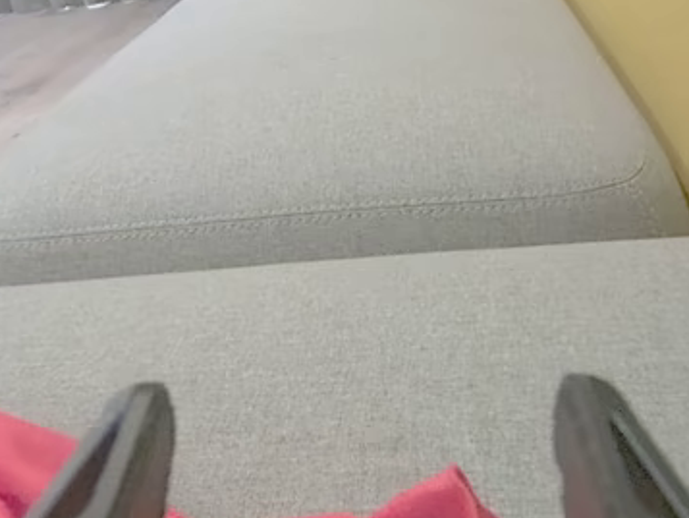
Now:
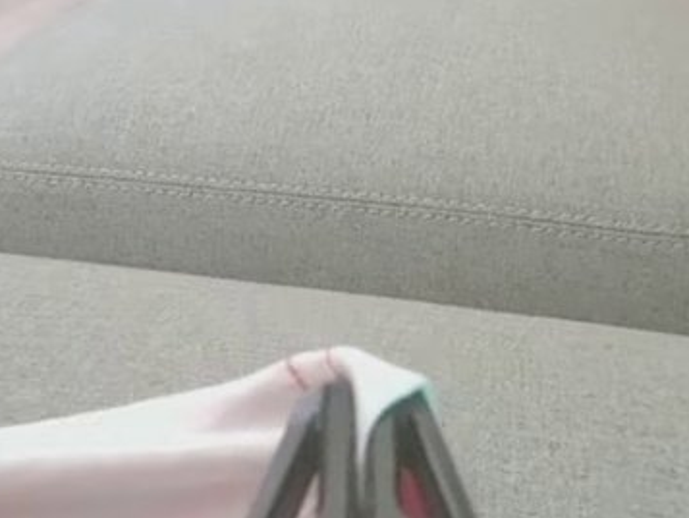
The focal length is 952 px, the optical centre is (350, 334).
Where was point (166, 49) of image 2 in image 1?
[117, 136]
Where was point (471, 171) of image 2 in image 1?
[361, 180]
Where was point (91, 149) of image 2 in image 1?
[75, 215]
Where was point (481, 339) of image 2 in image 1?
[369, 262]
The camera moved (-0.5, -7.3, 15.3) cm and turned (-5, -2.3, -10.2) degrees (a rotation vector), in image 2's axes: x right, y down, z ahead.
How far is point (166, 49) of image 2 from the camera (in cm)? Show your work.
Same point in image 1: (117, 136)
Lens distortion: small
With the camera's turn undone = (117, 136) rotated by (5, 2.3, 10.2) degrees = (199, 14)
Shift in y = 14 - 49 = -35 px
Pixels from centre = 14 - 334 = -320 px
Depth = (focal length · move down - pixels from centre · move ahead) / shift = (952 · (-7.3) - (-320) · 15.3) / (-35) = (-6949.6 - (-4896)) / (-35) = -2053.6 / (-35) = 58.7 cm
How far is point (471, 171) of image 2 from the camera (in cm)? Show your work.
Same point in image 1: (361, 180)
Lens distortion: small
With the camera's turn undone = (361, 180) rotated by (5, 2.3, 10.2) degrees = (435, 101)
Shift in y = 101 - 171 = -70 px
Pixels from centre = 101 - 334 = -233 px
Depth = (focal length · move down - pixels from centre · move ahead) / shift = (952 · (-7.3) - (-233) · 15.3) / (-70) = (-6949.6 - (-3564.9)) / (-70) = -3384.7 / (-70) = 48.4 cm
